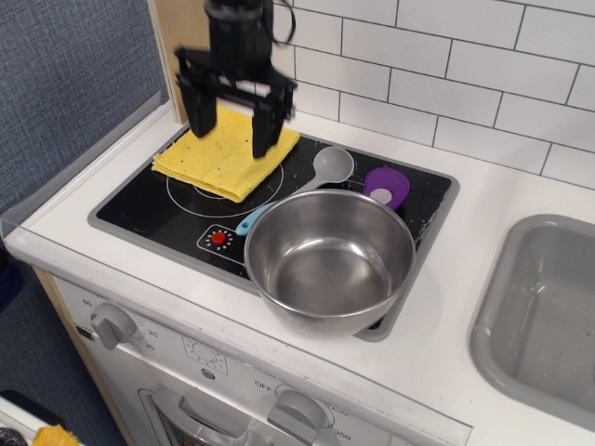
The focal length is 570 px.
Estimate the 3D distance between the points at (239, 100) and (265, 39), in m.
0.049
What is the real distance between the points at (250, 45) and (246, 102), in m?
0.043
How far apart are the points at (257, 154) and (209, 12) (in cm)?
11.0
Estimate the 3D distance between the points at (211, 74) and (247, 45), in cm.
5.9
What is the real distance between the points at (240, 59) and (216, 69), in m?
0.025
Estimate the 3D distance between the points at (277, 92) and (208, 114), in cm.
7.5
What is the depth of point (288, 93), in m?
0.405
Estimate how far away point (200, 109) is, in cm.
44.7
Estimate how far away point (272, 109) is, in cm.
40.6
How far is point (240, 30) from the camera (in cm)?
38.3
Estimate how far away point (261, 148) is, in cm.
43.2
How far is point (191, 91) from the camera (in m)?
0.431
